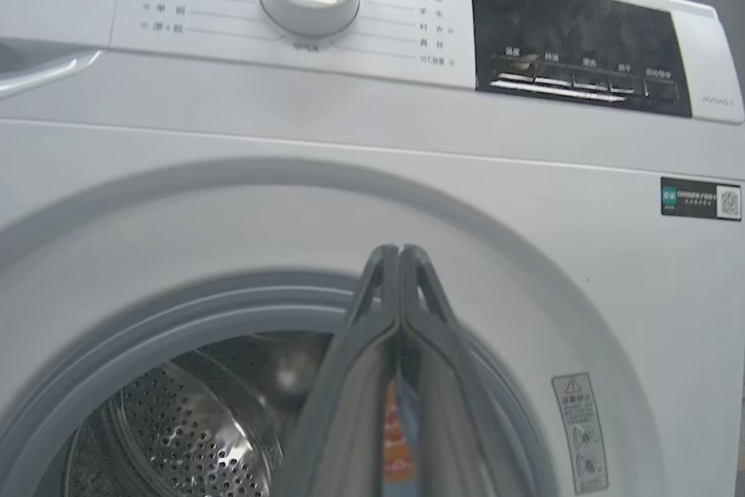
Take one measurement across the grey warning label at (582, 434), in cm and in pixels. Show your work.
True size ≈ 8.0 cm
Edge pixels: (570, 375), (594, 490)
Apparent size = √((594 - 570)² + (490 - 375)²) = 117 px
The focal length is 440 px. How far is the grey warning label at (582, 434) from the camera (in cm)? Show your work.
Distance from the camera = focal length · true size / apparent size = 440 · 8.0 / 117 = 30.1 cm
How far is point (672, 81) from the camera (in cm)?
29.9
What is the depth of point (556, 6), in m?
0.29
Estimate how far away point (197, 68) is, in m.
0.23
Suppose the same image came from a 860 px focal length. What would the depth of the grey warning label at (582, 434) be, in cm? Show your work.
Distance from the camera = focal length · true size / apparent size = 860 · 8.0 / 117 = 58.8 cm
